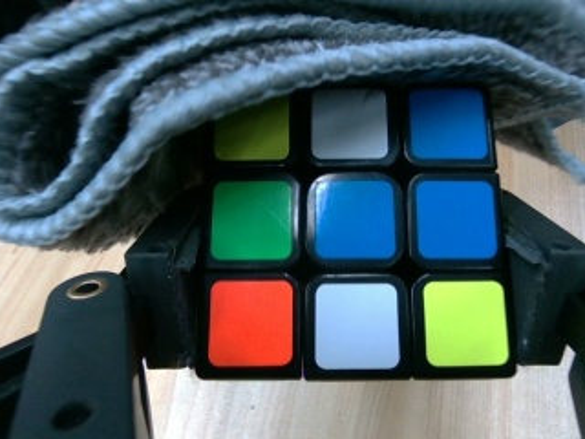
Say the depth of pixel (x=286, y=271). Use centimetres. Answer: 8.2 centimetres.
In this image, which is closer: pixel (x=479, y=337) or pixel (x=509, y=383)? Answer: Pixel (x=479, y=337).
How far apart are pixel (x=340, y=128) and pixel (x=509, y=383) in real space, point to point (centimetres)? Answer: 14.8 centimetres.
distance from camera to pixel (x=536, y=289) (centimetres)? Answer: 7.1 centimetres.
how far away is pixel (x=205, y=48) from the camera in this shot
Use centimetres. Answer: 7.9 centimetres.
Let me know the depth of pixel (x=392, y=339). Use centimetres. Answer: 7.7 centimetres.
